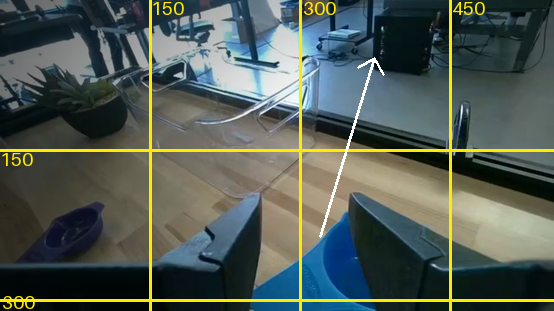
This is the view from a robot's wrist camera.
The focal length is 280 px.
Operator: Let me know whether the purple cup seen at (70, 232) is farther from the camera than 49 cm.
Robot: Nope
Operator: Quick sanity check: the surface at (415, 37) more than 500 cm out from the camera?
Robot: Nope
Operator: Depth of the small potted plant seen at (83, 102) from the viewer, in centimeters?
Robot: 44.0 cm
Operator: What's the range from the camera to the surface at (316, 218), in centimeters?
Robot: 28.3 cm
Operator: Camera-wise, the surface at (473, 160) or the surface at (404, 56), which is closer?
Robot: The surface at (473, 160)
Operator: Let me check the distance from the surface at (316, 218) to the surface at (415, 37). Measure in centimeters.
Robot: 274.8 cm
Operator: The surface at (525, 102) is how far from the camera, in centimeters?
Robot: 204.3 cm
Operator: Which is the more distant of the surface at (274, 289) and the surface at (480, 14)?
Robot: The surface at (480, 14)
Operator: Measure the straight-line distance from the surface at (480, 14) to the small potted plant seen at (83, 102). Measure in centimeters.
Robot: 356.2 cm
